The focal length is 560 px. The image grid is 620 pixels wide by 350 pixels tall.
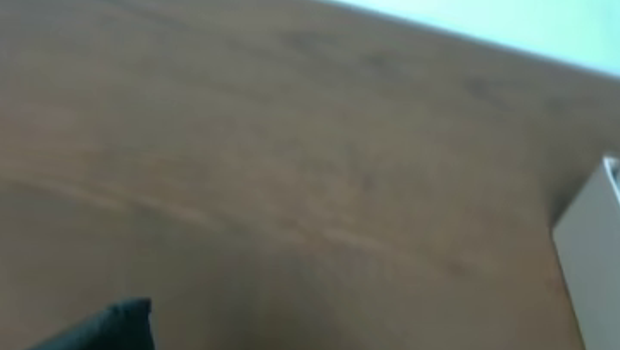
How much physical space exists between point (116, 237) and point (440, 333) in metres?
0.219

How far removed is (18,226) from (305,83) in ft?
0.836

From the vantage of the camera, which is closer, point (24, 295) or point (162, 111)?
point (24, 295)

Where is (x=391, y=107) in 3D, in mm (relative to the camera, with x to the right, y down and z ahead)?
(79, -64, 528)

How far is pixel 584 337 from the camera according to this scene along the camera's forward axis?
37.8 centimetres

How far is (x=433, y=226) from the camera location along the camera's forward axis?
43.7 centimetres

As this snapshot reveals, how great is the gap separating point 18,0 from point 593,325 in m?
0.550

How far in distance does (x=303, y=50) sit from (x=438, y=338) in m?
0.317

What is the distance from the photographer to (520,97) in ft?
1.899

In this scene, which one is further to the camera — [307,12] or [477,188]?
[307,12]

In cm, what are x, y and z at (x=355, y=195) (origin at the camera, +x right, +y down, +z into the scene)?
(3.7, 1.6, 44.5)

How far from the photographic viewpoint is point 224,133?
46.8 cm

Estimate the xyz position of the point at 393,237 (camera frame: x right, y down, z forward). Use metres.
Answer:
(0.064, 0.047, 0.424)

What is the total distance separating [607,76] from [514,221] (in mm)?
326

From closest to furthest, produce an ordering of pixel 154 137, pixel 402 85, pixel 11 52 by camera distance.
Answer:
pixel 154 137
pixel 11 52
pixel 402 85

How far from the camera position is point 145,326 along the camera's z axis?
0.101 m

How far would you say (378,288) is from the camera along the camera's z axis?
0.391 m

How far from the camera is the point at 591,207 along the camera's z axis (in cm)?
38.8

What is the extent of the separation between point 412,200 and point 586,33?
354 millimetres

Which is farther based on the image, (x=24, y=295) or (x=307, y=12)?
(x=307, y=12)

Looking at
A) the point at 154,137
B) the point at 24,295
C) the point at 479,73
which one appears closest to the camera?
the point at 24,295

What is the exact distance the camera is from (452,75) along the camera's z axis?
1.924 feet

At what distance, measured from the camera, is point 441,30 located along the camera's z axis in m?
0.646
